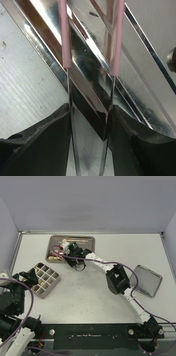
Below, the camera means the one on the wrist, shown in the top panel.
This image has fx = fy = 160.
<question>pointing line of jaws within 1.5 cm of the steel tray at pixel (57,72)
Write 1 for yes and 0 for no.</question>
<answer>0</answer>
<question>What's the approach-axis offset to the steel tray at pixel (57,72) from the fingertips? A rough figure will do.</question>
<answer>Around 2 cm forward.</answer>
